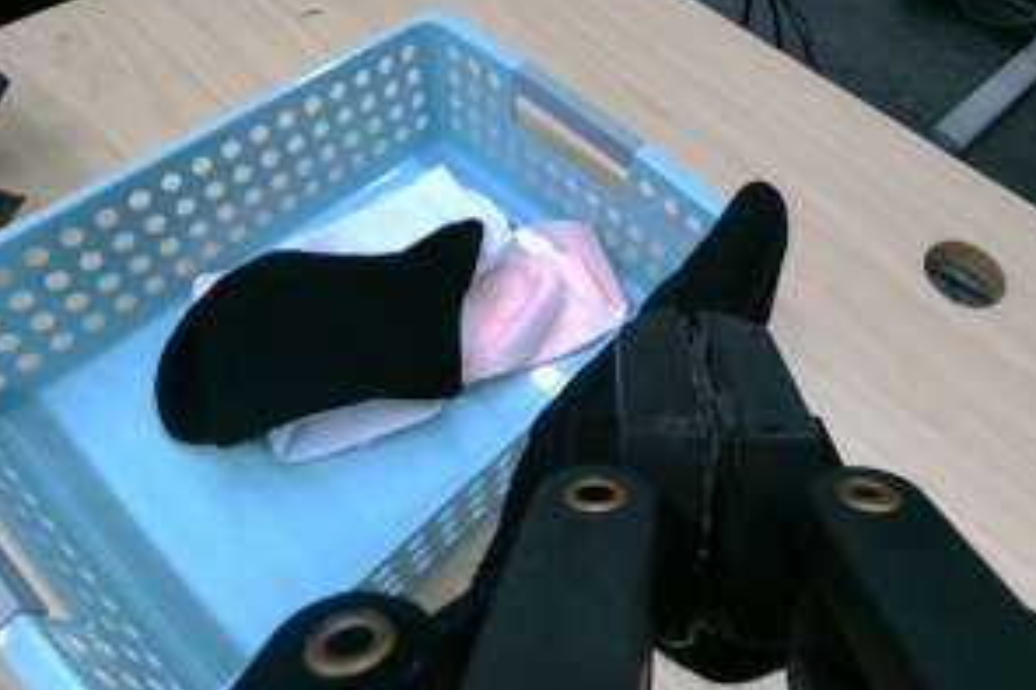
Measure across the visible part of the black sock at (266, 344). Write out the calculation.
Physical size: about 14.0 cm
Edge pixels: (157, 368), (458, 304)
Size in the image = sqrt((458 - 157)^2 + (368 - 304)^2) = 308 px
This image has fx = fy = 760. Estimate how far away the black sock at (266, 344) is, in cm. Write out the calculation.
Depth = focal length * physical size / size in the image = 760 * 14.0 / 308 = 34.5 cm
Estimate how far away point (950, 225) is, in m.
0.464
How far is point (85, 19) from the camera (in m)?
0.495
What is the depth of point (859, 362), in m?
0.403
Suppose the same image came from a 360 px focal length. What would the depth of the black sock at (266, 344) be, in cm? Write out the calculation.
Depth = focal length * physical size / size in the image = 360 * 14.0 / 308 = 16.4 cm
